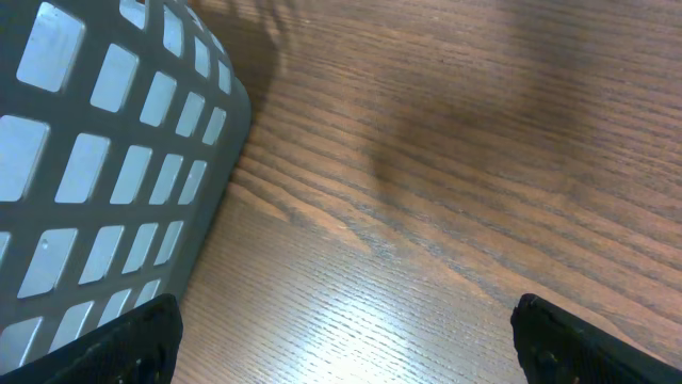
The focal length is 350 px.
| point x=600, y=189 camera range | 19 cm |
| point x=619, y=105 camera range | 19 cm |
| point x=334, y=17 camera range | 23 cm |
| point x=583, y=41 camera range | 19 cm |
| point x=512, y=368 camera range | 19 cm |
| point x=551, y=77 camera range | 20 cm |
